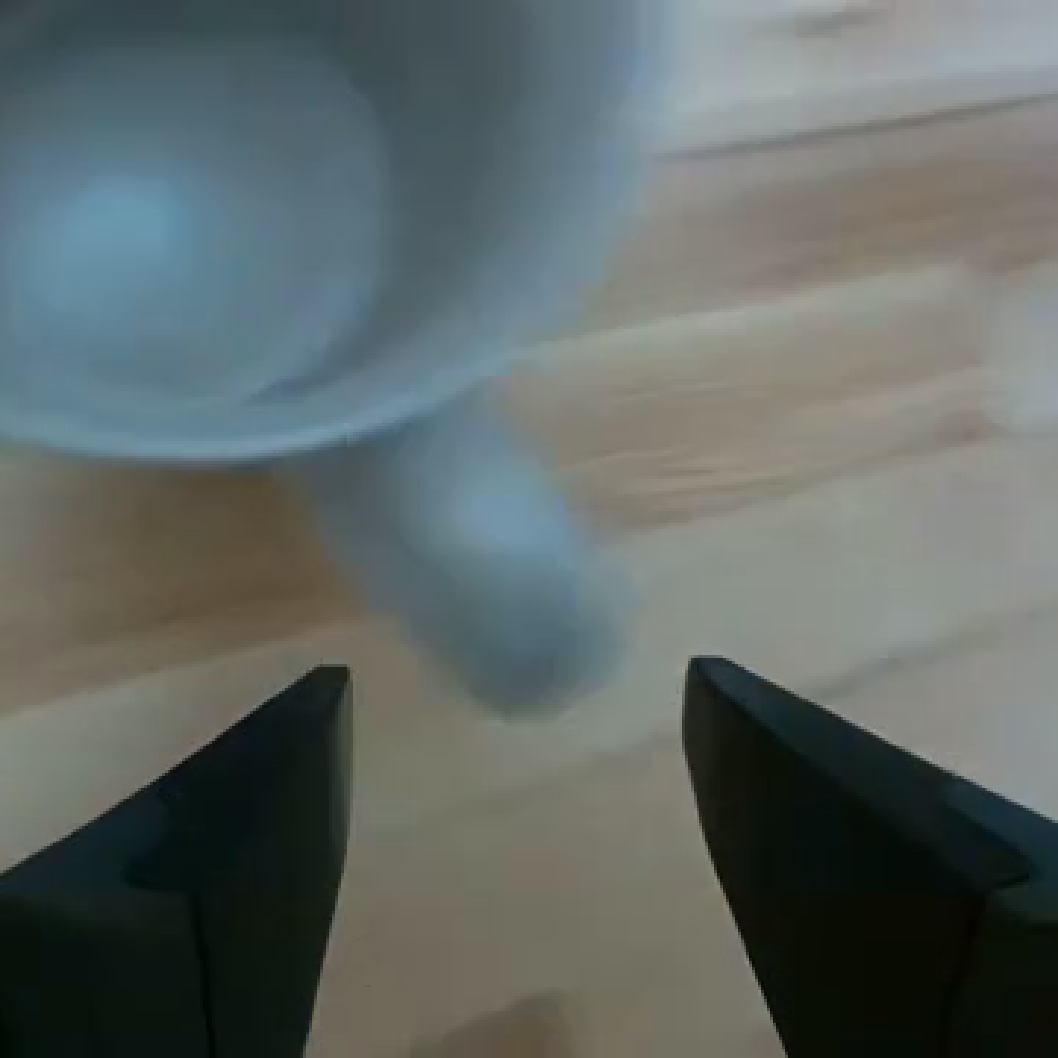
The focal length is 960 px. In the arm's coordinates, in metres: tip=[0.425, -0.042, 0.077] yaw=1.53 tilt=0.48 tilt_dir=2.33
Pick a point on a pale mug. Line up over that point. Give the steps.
Pale mug: pixel (110, 218)
Going straight down, the gripper lands at: (336, 633)
Gap right in the picture ~ -0.041 m
Gap up in the picture ~ 0.077 m
Picture right, in the arm's axes = (cos(yaw), sin(yaw)) = (cos(1.53), sin(1.53)) = (0.041, 0.999)
Picture up, in the arm's axes = (-sin(yaw), cos(yaw)) = (-0.999, 0.041)
Move = gap right * picture right + gap up * picture up = -0.041 * (0.041, 0.999) + 0.077 * (-0.999, 0.041) = (-0.079, -0.038) m
New position = tip + move = (0.425, -0.042) + (-0.079, -0.038) = (0.346, -0.080) m
Distance to move = sqrt((-0.079)**2 + (-0.038)**2) = 0.088 m
Already lined up (within 0.02 m)? 0.088 >= 0.02, so no
